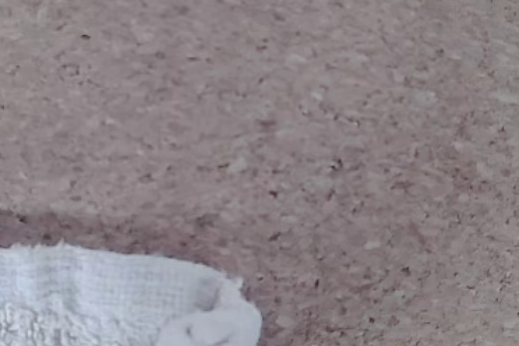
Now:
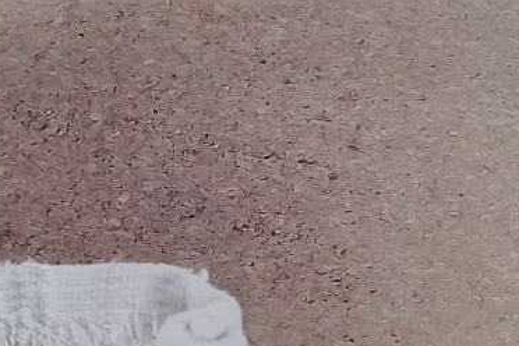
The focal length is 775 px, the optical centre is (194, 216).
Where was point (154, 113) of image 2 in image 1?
[368, 321]
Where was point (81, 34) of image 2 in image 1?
[273, 190]
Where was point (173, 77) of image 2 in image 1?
[403, 270]
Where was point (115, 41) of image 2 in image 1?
[325, 207]
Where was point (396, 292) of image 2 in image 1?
out of view
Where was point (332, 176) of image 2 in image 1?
out of view
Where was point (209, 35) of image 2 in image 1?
[463, 210]
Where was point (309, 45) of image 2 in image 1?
out of view
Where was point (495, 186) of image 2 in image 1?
out of view
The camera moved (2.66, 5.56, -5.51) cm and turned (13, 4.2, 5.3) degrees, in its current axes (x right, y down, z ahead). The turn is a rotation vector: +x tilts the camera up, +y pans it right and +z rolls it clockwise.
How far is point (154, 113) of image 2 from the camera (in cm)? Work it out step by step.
In image 1: (368, 321)
Lens distortion: too large to triangulate
Depth by eye: about 15.3 cm
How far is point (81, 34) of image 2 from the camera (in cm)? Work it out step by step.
In image 1: (273, 190)
Lens distortion: too large to triangulate
Depth by eye: about 15.2 cm
